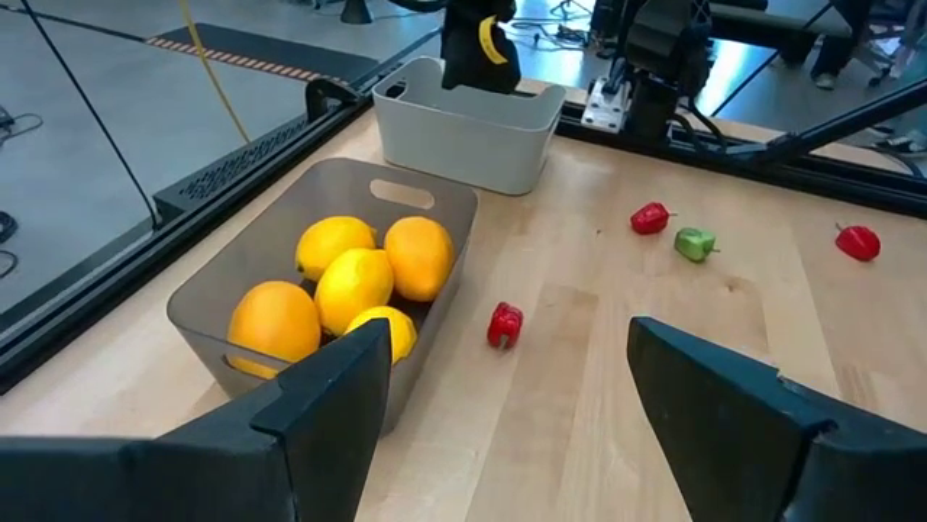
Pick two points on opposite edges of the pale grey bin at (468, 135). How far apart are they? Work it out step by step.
Actual span: about 18.1 cm
Opposite edges: (376, 106), (547, 143)
Apparent span = sqrt((547 - 376)^2 + (143 - 106)^2) = 175 px
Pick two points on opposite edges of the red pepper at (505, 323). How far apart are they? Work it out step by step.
Actual span: about 3.1 cm
Opposite edges: (498, 347), (511, 307)
Apparent span = sqrt((511 - 498)^2 + (347 - 307)^2) = 42 px
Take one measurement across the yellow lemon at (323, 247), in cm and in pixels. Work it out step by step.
Actual span: about 6.1 cm
Opposite edges: (296, 264), (365, 223)
Apparent span = sqrt((365 - 296)^2 + (264 - 223)^2) = 80 px
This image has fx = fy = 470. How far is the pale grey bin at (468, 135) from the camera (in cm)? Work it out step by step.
Distance from the camera = focal length * actual span / apparent span = 470 * 18.1 / 175 = 48.6 cm
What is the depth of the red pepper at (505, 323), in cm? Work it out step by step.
Distance from the camera = focal length * actual span / apparent span = 470 * 3.1 / 42 = 34.7 cm
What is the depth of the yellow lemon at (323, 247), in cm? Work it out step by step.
Distance from the camera = focal length * actual span / apparent span = 470 * 6.1 / 80 = 35.8 cm
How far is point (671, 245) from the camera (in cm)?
46.9
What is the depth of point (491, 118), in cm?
58.9
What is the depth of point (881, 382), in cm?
36.0
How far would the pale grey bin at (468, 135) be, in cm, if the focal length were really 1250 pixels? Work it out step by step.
Distance from the camera = focal length * actual span / apparent span = 1250 * 18.1 / 175 = 129.3 cm
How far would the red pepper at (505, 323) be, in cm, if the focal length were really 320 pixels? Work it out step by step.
Distance from the camera = focal length * actual span / apparent span = 320 * 3.1 / 42 = 23.6 cm
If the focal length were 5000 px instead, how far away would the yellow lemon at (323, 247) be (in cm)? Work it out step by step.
Distance from the camera = focal length * actual span / apparent span = 5000 * 6.1 / 80 = 381.2 cm
